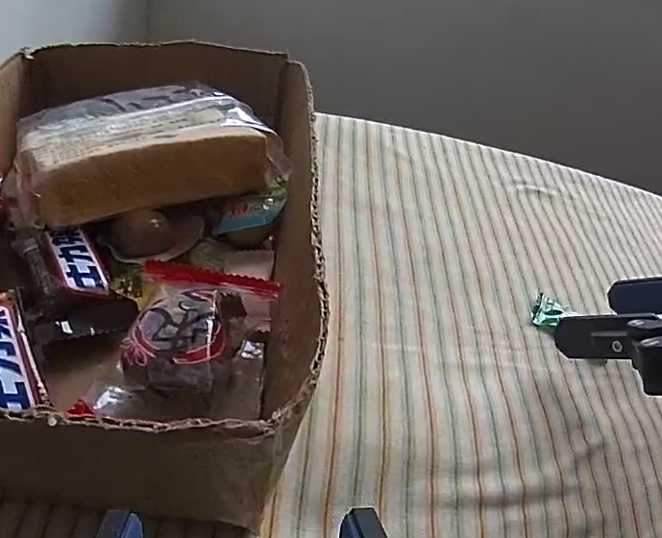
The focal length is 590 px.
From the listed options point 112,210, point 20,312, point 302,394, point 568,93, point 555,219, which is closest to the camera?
point 302,394

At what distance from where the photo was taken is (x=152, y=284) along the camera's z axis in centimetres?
21.5

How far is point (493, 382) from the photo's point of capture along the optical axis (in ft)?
0.81

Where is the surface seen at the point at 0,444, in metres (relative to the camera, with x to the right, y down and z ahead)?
(-0.084, 0.043, 0.129)

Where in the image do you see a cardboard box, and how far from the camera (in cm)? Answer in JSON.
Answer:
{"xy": [61, 435], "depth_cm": 12.5}

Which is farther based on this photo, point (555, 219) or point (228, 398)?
point (555, 219)

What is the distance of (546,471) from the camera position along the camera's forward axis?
0.21 meters

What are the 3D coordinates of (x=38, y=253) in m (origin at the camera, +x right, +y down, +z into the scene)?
(-0.118, -0.010, 0.221)

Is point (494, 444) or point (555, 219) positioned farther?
point (555, 219)

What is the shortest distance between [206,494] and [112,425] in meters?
0.04

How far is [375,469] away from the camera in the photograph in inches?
7.78

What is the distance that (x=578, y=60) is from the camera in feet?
2.57

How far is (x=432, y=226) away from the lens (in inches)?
12.84

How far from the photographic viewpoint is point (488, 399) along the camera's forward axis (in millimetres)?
236

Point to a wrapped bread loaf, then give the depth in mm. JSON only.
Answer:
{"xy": [147, 161], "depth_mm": 242}

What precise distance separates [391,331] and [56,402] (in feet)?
0.47

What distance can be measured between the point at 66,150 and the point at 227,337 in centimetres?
11.1

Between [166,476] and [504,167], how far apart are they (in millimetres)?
336

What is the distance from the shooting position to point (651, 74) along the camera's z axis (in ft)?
2.58
